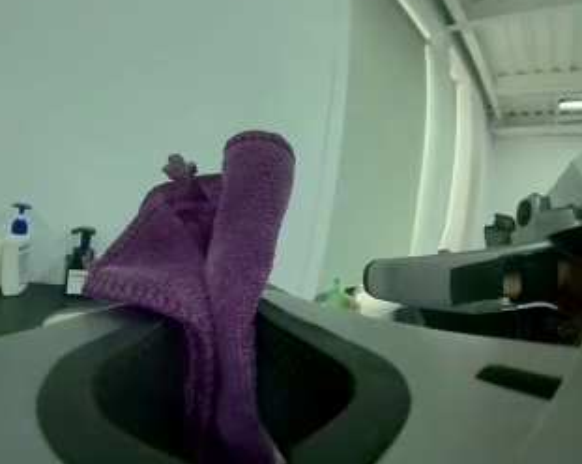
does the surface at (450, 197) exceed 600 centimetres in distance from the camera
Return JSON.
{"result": false}
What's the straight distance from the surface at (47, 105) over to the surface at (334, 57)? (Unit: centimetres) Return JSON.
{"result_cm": 101.3}
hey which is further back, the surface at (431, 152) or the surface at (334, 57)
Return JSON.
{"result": "surface at (431, 152)"}
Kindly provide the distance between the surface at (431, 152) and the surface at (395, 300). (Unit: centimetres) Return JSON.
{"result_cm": 263.0}
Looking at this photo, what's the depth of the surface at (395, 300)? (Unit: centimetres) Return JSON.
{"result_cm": 18.2}
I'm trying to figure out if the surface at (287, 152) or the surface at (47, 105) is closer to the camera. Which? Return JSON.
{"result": "surface at (287, 152)"}
